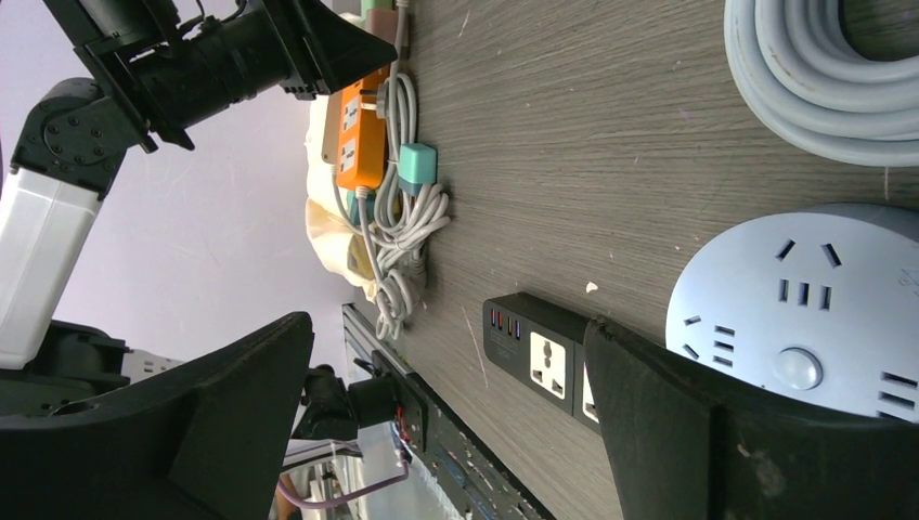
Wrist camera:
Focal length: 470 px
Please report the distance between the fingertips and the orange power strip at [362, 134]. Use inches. The fingertips are 15.3 inches from the orange power strip at [362, 134].
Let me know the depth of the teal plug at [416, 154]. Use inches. The teal plug at [416, 154] sits about 17.7 inches away.
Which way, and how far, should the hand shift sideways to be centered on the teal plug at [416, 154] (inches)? 1.2 inches to the left, approximately.
